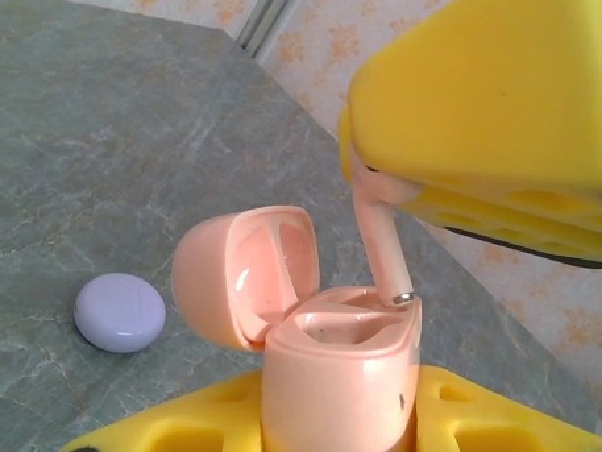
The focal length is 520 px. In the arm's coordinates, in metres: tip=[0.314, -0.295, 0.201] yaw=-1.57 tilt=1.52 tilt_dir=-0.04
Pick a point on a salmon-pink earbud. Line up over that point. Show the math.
Salmon-pink earbud: pixel (376, 223)
Going straight down, the gripper lands at: (342, 395)
Error right in the picture ≈ -0.012 m (measured in the arm's xy plane; from this camera angle, the point appears right of the landing spot)
Error up in the picture ≈ 0.012 m
Picture right, in the arm's axes = (cos(yaw), sin(yaw)) = (cos(-1.57), sin(-1.57)) = (0.001, -1.000)
Picture up, in the arm's axes = (-sin(yaw), cos(yaw)) = (1.000, 0.001)
Move = error right × picture right + error up × picture up = -0.012 × (0.001, -1.000) + 0.012 × (1.000, 0.001) = (0.012, 0.012) m
Goal = tip + move = (0.314, -0.295) + (0.012, 0.012) = (0.326, -0.283) m
Distance to move = √(0.012² + 0.012²) = 0.017 m
Lined up before the move (within 0.02 m)? 0.017 < 0.02, so yes
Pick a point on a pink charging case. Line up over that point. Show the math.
Pink charging case: pixel (343, 401)
Going straight down, the gripper lands at: (342, 395)
Error right in the picture ≈ -0.013 m
Error up in the picture ≈ -0.020 m
Picture right, in the arm's axes = (cos(yaw), sin(yaw)) = (cos(-1.57), sin(-1.57)) = (0.001, -1.000)
Picture up, in the arm's axes = (-sin(yaw), cos(yaw)) = (1.000, 0.001)
Move = error right × picture right + error up × picture up = -0.013 × (0.001, -1.000) + (-0.020) × (1.000, 0.001) = (-0.020, 0.013) m
Goal = tip + move = (0.314, -0.295) + (-0.020, 0.013) = (0.294, -0.282) m
Distance to move = √((-0.020)² + 0.013²) = 0.024 m
Lined up before the move (within 0.02 m)? 0.024 ≥ 0.02, so no
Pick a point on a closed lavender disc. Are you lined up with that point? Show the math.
Closed lavender disc: pixel (120, 311)
Going straight down, the gripper lands at: (342, 395)
Error right in the picture ≈ -0.036 m
Error up in the picture ≈ 0.152 m
Picture right, in the arm's axes = (cos(yaw), sin(yaw)) = (cos(-1.57), sin(-1.57)) = (0.001, -1.000)
Picture up, in the arm's axes = (-sin(yaw), cos(yaw)) = (1.000, 0.001)
Move = error right × picture right + error up × picture up = -0.036 × (0.001, -1.000) + 0.152 × (1.000, 0.001) = (0.152, 0.036) m
Goal = tip + move = (0.314, -0.295) + (0.152, 0.036) = (0.466, -0.259) m
Distance to move = √(0.152² + 0.036²) = 0.156 m
Lined up (within 0.02 m)? 0.156 ≥ 0.02, so no
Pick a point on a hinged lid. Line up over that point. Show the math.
Hinged lid: pixel (243, 274)
Going straight down, the gripper lands at: (342, 395)
Error right in the picture ≈ -0.029 m
Error up in the picture ≈ -0.002 m
Picture right, in the arm's axes = (cos(yaw), sin(yaw)) = (cos(-1.57), sin(-1.57)) = (0.001, -1.000)
Picture up, in the arm's axes = (-sin(yaw), cos(yaw)) = (1.000, 0.001)
Move = error right × picture right + error up × picture up = -0.029 × (0.001, -1.000) + (-0.002) × (1.000, 0.001) = (-0.002, 0.029) m
Goal = tip + move = (0.314, -0.295) + (-0.002, 0.029) = (0.312, -0.266) m
Distance to move = √((-0.002)² + 0.029²) = 0.029 m
Lined up before the move (within 0.02 m)? 0.029 ≥ 0.02, so no
